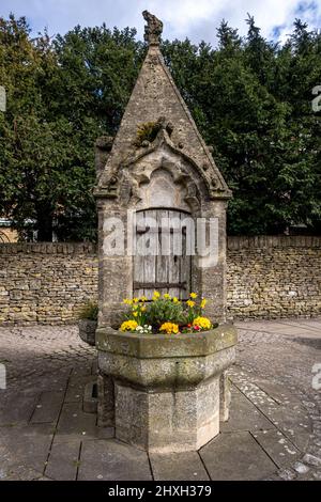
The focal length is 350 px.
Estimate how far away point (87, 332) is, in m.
4.57
